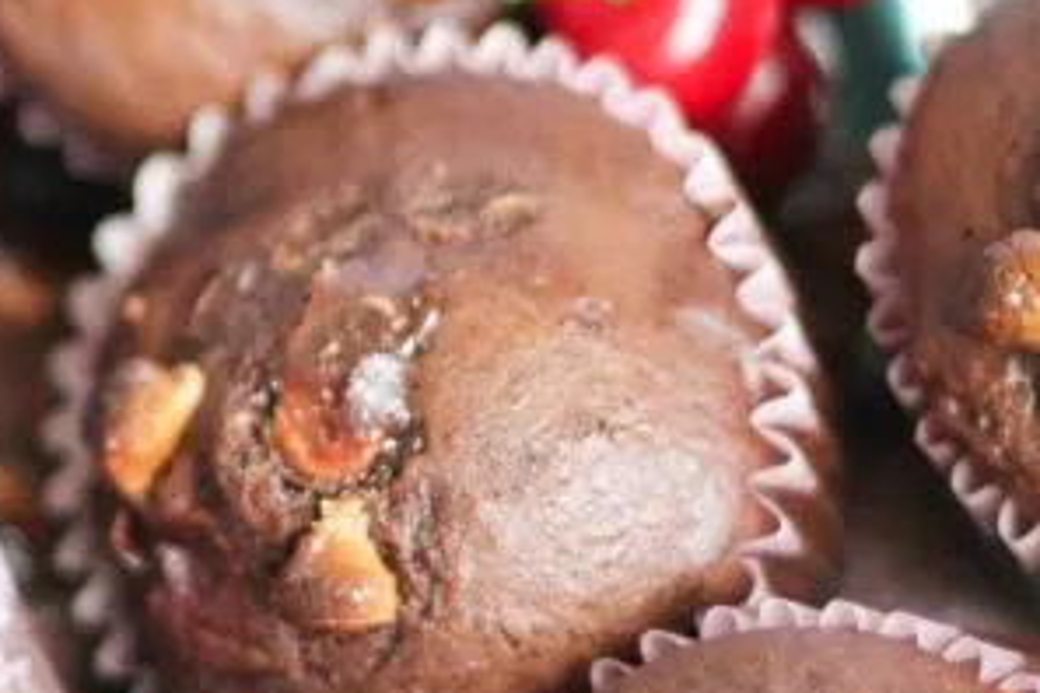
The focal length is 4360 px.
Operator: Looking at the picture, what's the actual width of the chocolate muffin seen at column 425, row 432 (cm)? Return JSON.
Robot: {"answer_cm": 6.6}
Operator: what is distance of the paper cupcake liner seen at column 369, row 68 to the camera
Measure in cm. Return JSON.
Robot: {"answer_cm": 40.8}
